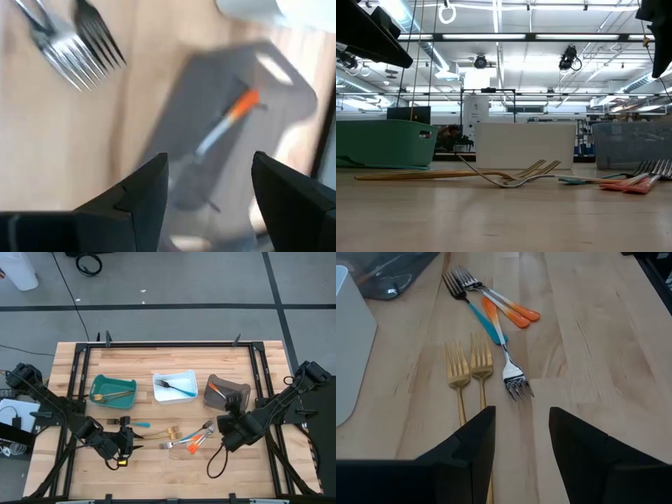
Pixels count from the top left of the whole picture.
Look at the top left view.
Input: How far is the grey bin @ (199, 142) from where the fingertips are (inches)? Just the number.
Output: 7.0
